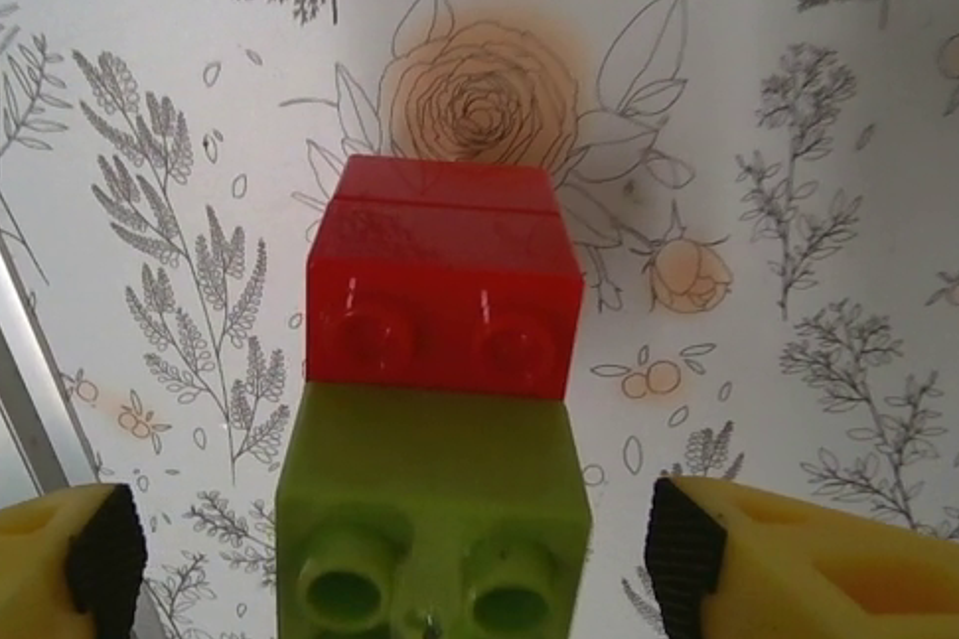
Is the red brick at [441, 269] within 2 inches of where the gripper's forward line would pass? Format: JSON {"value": true}
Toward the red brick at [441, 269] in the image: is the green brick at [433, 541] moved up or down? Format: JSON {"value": "up"}
